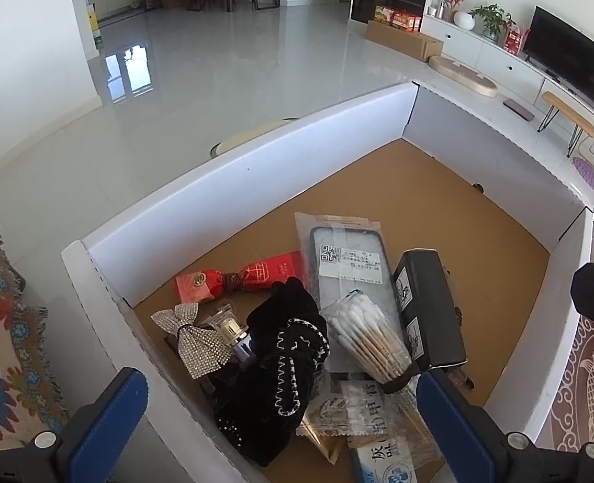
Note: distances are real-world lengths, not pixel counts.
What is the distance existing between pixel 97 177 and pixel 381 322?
1346 mm

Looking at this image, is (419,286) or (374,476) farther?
(419,286)

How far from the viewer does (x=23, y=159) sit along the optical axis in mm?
1264

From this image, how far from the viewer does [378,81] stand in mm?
1953

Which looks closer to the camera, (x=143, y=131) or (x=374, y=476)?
(x=374, y=476)

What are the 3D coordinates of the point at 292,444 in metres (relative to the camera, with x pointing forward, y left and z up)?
(0.209, 0.001, -0.151)

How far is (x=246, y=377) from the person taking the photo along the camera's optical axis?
0.180 m

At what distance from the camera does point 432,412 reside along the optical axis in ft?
0.292

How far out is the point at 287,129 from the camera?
0.293 metres

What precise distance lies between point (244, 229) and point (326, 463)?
0.234m

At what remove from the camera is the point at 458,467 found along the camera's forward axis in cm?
6.6

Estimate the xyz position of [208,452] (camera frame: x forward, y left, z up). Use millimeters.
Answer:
(124, 41, -98)

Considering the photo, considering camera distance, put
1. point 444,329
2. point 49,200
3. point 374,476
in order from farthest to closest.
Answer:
point 49,200
point 444,329
point 374,476

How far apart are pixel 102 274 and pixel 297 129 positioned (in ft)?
0.699

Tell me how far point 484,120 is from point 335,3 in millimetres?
4790

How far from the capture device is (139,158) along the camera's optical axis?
1.240m

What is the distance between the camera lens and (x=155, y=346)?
0.249m

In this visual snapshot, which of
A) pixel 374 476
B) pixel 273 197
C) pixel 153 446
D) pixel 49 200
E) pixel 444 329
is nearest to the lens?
pixel 374 476

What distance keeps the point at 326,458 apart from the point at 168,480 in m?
0.622

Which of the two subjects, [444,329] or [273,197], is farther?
[273,197]

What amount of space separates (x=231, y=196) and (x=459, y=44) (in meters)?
3.043

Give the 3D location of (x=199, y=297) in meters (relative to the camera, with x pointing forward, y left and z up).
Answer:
(0.257, 0.081, -0.045)

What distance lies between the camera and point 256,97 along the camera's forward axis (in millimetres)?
1636
